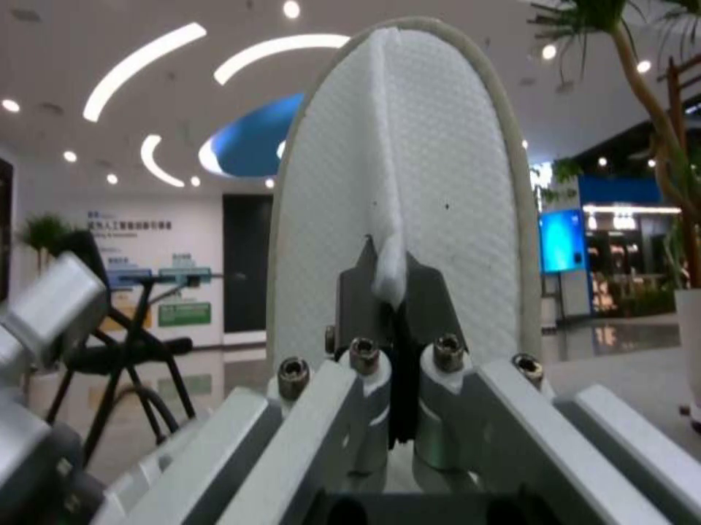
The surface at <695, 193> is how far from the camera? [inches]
56.6 in
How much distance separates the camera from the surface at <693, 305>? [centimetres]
134.5 cm
